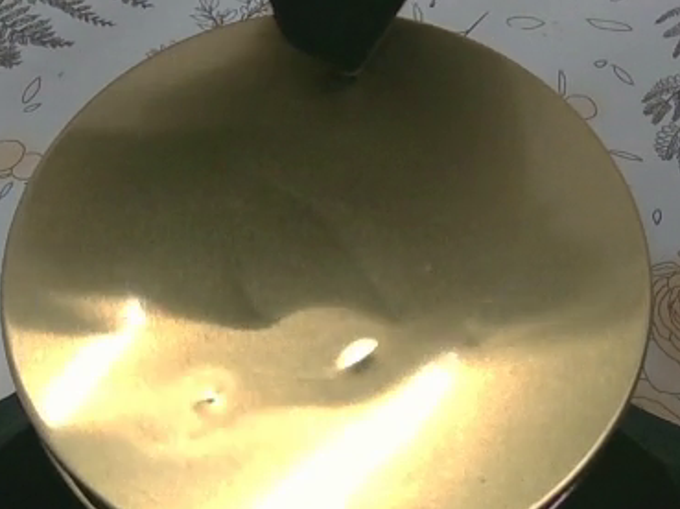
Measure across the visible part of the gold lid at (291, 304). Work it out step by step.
Real size ≈ 7.9 cm
Opposite edges: (2, 301), (647, 309)
Size in pixels = sqrt((647 - 2)^2 + (309 - 301)^2) = 645 px
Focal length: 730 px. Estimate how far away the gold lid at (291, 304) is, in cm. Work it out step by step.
Distance from the camera = focal length * real size / size in pixels = 730 * 7.9 / 645 = 8.9 cm
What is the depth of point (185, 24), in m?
0.204
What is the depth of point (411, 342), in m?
0.086
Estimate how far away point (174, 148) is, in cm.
9.8
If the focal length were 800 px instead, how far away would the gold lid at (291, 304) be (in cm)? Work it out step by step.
Distance from the camera = focal length * real size / size in pixels = 800 * 7.9 / 645 = 9.8 cm
